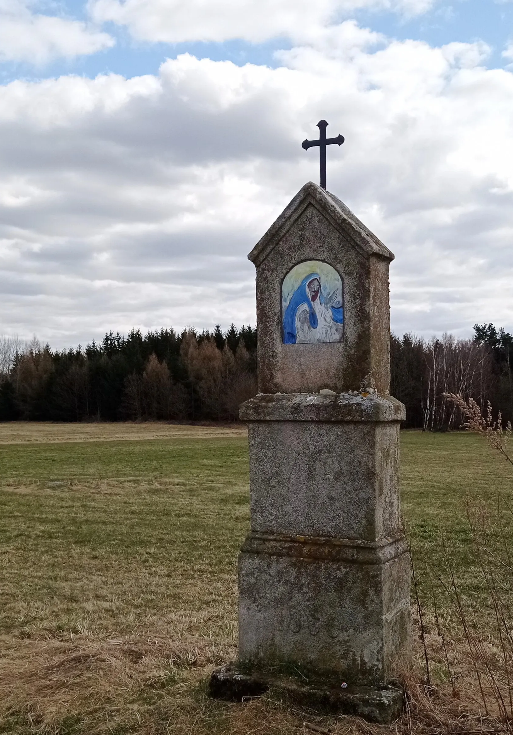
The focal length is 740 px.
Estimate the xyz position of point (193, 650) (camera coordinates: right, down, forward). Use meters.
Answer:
(-0.45, 2.04, 5.31)

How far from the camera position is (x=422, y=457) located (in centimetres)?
2634

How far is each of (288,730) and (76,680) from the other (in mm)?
1653

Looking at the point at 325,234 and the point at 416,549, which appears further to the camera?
the point at 416,549

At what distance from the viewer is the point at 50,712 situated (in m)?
4.33

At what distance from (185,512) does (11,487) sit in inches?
225

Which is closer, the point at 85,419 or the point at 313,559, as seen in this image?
the point at 313,559

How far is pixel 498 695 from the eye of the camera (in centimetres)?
366

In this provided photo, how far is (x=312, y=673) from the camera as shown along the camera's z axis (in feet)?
13.9

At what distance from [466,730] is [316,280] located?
2.60 metres

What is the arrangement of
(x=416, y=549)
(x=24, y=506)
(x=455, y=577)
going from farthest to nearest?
1. (x=24, y=506)
2. (x=416, y=549)
3. (x=455, y=577)

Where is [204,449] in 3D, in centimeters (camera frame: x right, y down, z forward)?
(-204, 322, 2885)

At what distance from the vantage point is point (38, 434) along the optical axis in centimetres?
4227

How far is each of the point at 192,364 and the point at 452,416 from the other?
56615 mm

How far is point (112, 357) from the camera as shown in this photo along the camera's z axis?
67.2 metres

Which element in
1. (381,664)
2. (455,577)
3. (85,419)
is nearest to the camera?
(381,664)

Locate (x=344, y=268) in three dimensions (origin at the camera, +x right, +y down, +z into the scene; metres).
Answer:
(0.53, -0.59, 4.38)

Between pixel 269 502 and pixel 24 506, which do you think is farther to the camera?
pixel 24 506

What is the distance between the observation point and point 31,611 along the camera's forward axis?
7249 mm

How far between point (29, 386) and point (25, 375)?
2.92 metres

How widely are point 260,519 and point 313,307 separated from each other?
1.34 meters

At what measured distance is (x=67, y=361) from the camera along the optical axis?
2674 inches

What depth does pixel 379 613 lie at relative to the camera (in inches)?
160
